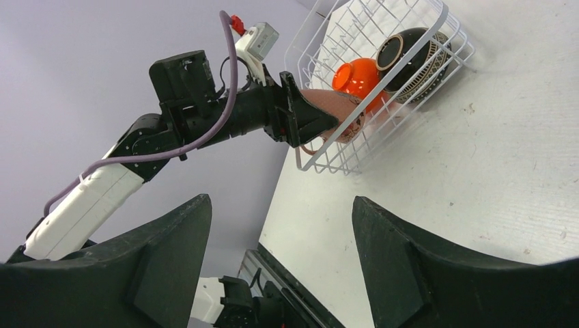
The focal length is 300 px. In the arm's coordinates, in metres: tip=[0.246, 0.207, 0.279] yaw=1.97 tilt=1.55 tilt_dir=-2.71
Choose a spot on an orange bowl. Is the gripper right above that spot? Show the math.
Orange bowl: pixel (356, 78)
Going straight down, the gripper lands at: (551, 280)
Offset right in the image ~ -0.093 m
Offset up in the image ~ 0.346 m
Image right, in the arm's axes = (cos(yaw), sin(yaw)) = (cos(1.97), sin(1.97)) = (-0.389, 0.921)
Image up, in the arm's axes = (-sin(yaw), cos(yaw)) = (-0.921, -0.389)
Move = offset right * image right + offset up * image up = -0.093 * (-0.389, 0.921) + 0.346 * (-0.921, -0.389) = (-0.282, -0.220) m
Target = tip + move = (0.246, 0.207) + (-0.282, -0.220) = (-0.036, -0.013) m
Length of the move = sqrt((-0.282)**2 + (-0.220)**2) = 0.358 m
Lined up (within 0.02 m)? 0.358 >= 0.02, so no
